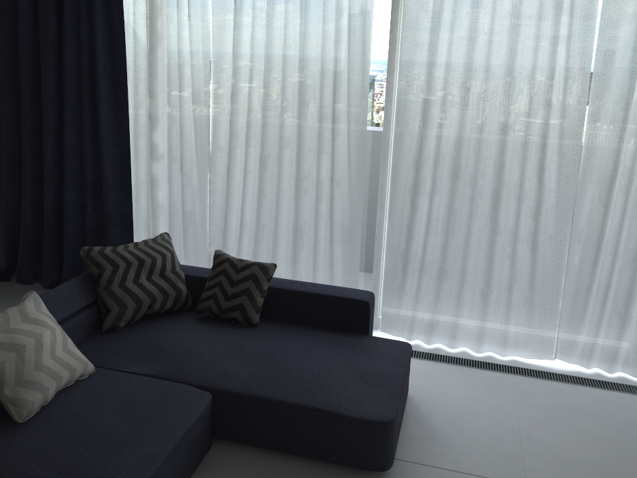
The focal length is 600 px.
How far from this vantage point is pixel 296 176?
13.3 ft

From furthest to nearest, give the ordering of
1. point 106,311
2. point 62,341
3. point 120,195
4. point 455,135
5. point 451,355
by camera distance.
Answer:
point 120,195, point 451,355, point 455,135, point 106,311, point 62,341

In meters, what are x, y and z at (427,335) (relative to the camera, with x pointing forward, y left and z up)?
(4.10, -0.72, -0.64)

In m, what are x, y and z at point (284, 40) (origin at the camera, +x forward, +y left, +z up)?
(3.86, 0.22, 1.30)

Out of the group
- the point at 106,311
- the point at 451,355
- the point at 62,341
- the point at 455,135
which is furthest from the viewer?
the point at 451,355

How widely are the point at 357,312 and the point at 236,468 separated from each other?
111cm

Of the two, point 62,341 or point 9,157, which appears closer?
point 62,341

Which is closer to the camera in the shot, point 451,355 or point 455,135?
point 455,135

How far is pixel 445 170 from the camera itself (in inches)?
151

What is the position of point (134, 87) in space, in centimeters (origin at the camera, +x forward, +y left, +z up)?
(421, 132, 108)

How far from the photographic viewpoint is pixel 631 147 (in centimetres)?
351

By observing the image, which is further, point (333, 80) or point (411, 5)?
point (333, 80)

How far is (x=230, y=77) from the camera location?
13.4 ft

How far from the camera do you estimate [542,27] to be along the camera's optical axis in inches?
135

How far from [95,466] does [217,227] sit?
7.41 ft

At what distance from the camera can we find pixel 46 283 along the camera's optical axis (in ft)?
15.4

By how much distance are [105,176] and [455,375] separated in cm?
277

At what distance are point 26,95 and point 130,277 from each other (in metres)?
1.89

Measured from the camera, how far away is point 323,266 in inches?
168

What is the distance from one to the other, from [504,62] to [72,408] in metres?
2.94

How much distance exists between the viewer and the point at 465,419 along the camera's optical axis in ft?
10.9

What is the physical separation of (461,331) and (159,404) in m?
2.11

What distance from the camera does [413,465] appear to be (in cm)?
294
